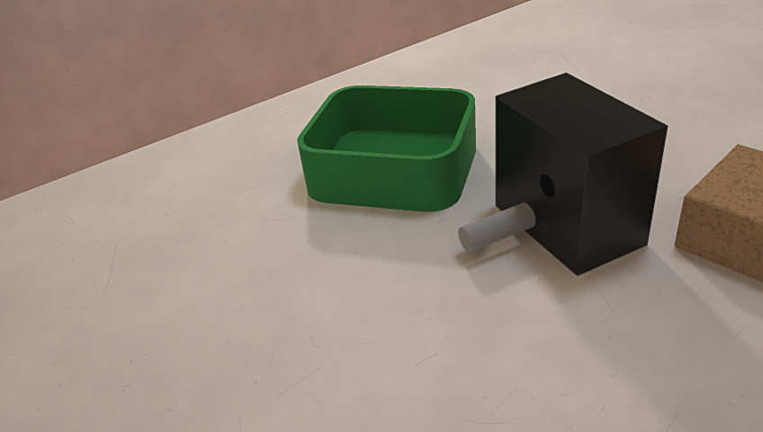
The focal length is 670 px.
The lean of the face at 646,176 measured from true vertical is 0 deg.
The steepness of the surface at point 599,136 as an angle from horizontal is 0 deg.
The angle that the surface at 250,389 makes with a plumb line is 90 deg.
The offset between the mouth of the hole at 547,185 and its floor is 4 millimeters.
